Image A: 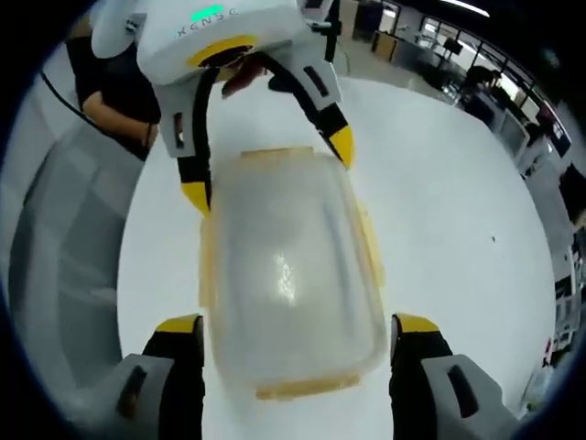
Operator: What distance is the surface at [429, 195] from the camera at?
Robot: Somewhere near 0.235 m.
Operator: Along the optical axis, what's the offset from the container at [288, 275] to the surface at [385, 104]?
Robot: About 0.197 m further away.
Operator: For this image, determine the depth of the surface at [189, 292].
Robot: 0.169 m from the camera.
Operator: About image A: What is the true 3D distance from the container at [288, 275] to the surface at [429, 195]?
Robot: Around 0.237 m, point to point.
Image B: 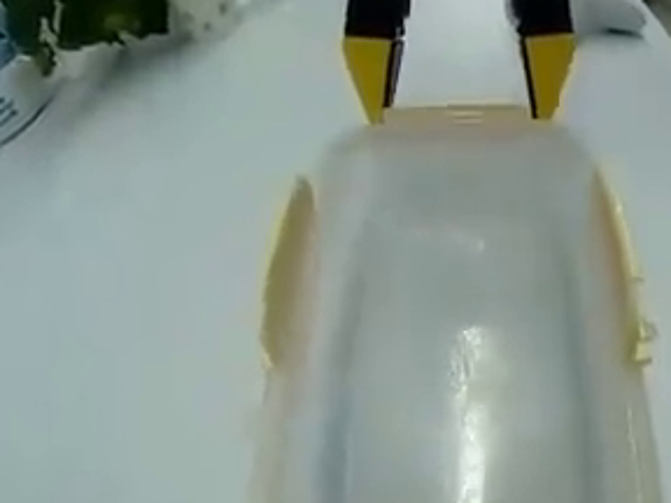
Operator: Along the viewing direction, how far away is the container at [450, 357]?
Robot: I'd estimate 0.200 m.
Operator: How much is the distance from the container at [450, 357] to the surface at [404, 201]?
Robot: Looks like 0.097 m.
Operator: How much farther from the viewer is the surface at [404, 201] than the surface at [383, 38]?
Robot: by 0.071 m
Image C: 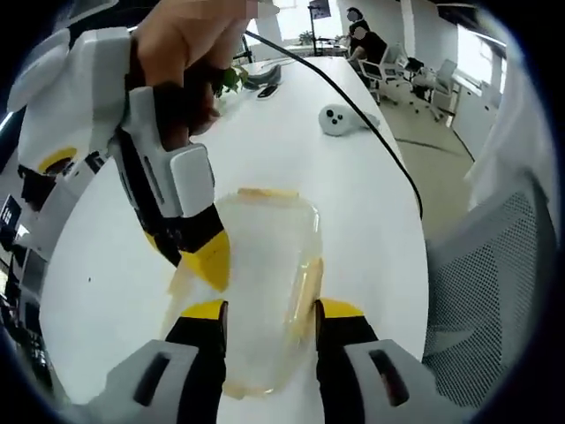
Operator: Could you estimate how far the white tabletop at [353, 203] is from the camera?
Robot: 0.245 m or so.
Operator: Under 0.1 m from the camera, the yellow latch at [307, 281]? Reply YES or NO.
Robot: NO
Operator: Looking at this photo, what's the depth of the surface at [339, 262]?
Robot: 0.201 m or so.
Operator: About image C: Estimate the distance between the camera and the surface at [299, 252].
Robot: 0.217 m or so.
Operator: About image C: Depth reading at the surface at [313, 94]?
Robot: Roughly 0.494 m from the viewpoint.
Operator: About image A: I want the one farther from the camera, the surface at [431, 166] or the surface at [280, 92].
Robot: The surface at [280, 92] sits farther back.
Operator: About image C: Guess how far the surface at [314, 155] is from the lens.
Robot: That's 0.314 m.
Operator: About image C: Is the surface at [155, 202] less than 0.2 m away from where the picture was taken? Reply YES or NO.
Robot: YES
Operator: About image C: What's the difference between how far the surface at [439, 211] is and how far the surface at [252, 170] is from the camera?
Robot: The surface at [439, 211] is 0.686 m farther back.
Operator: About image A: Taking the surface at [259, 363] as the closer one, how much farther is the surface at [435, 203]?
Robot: That's about 0.116 m.
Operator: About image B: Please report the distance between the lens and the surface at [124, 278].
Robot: It's about 0.301 m away.
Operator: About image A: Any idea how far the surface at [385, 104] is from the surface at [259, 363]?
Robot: It comes to 0.496 m.
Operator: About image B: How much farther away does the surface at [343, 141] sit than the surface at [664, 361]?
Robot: Just about 0.148 m.
